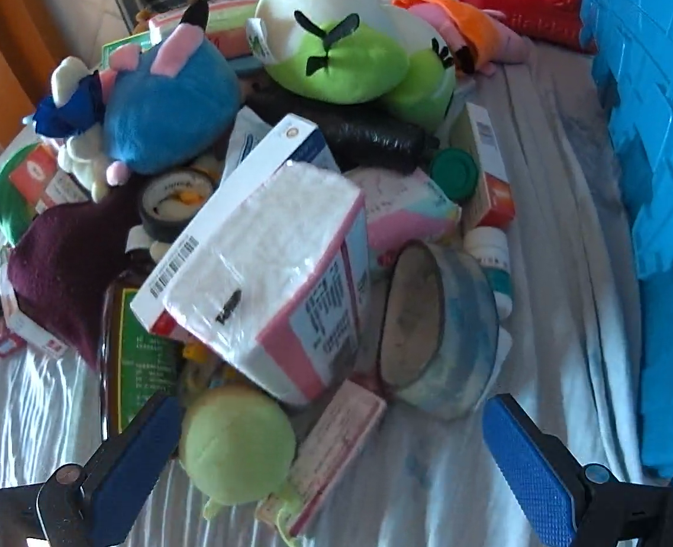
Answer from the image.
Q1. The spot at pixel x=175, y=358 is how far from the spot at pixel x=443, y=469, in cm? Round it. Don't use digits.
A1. Sixteen centimetres

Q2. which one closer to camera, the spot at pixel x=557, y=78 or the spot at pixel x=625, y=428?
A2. The spot at pixel x=625, y=428

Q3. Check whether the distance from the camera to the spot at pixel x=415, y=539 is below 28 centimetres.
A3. Yes

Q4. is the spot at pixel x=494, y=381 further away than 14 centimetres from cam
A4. Yes

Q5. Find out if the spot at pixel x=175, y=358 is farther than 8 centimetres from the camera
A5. Yes

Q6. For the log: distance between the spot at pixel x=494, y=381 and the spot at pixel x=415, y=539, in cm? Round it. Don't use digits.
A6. Ten centimetres

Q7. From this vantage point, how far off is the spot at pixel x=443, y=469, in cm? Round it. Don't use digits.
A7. Seventeen centimetres

